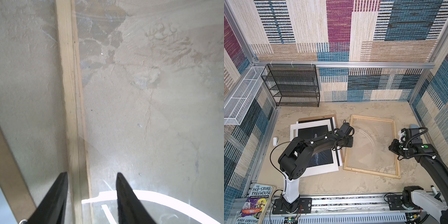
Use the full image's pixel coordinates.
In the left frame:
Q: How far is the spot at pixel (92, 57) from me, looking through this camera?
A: 132 mm
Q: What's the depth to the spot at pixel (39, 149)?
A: 108 mm
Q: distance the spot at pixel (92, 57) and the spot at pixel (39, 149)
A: 102 mm
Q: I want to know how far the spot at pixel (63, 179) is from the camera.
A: 83 mm
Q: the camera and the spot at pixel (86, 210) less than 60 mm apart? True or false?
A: false
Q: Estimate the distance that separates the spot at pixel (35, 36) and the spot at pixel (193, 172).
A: 245 mm
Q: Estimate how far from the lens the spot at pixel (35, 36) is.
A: 107 mm
